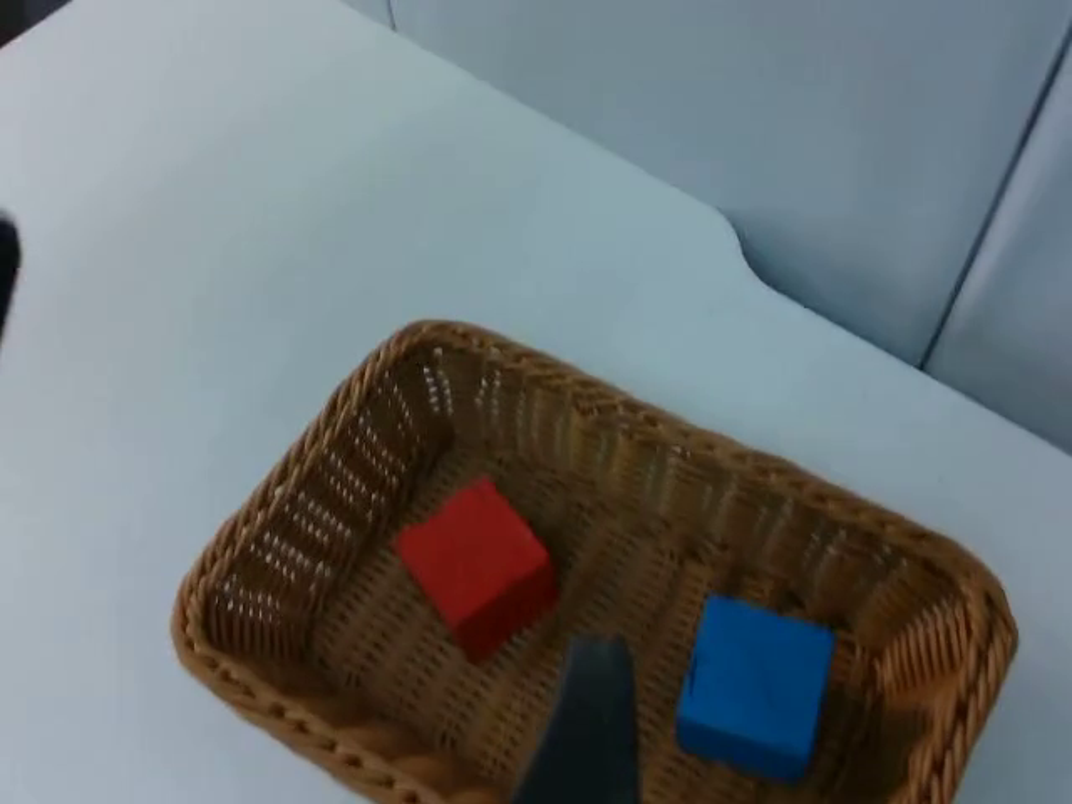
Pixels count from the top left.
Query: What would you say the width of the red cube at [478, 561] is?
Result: 4.9 centimeters
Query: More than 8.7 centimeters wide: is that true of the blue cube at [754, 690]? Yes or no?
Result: No
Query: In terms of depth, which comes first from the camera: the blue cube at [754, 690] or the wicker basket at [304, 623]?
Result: The blue cube
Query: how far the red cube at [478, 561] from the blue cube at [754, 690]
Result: 11.9 centimeters
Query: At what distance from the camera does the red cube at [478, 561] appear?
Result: 41.6 centimeters
